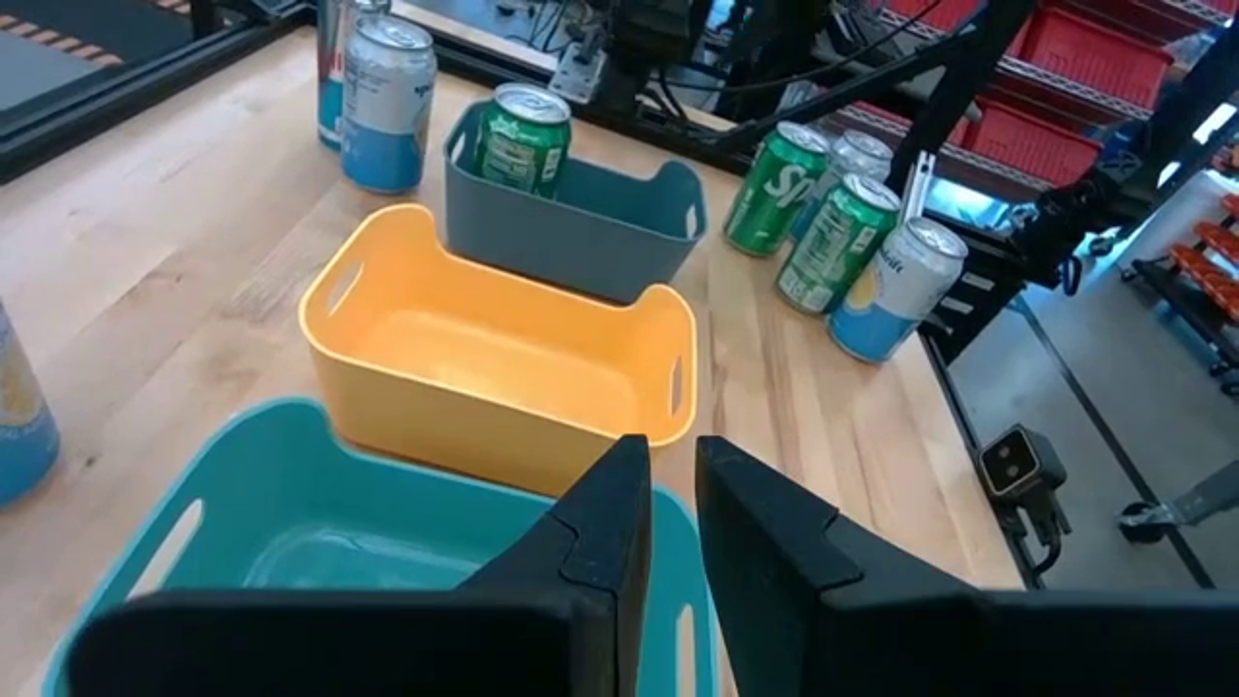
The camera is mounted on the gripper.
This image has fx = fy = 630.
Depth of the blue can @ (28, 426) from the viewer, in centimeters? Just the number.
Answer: 26.2
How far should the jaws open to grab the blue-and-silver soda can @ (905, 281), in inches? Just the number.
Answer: 2.6
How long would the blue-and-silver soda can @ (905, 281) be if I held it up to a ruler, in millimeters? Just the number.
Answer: 130
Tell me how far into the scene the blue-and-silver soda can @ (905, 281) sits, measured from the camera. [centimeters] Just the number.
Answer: 51.7
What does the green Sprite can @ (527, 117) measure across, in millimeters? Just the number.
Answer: 61
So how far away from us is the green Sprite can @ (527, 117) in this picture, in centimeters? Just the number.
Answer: 42.7
